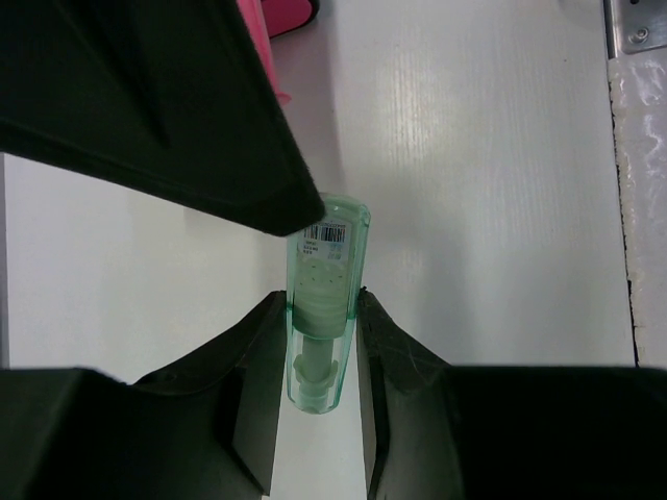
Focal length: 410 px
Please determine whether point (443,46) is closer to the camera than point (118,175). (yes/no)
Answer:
No
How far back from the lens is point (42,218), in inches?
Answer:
20.2 inches
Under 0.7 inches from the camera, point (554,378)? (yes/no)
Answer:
No
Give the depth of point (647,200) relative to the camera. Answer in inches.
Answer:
12.5 inches
